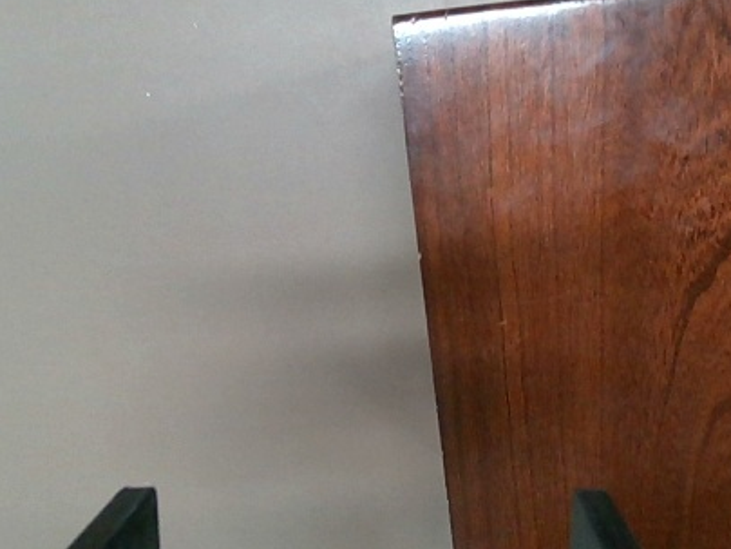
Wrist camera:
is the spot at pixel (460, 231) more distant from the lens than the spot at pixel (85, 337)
no
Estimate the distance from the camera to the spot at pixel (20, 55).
The spot at pixel (20, 55) sits about 21.4 inches away.
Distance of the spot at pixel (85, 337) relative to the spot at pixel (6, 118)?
My estimate is 7.3 inches.
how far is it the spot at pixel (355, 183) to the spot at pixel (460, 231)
About 8.7 inches, straight-line.
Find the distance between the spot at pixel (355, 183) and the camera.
It's about 21.5 inches away.
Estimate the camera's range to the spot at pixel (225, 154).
Looks like 21.6 inches.
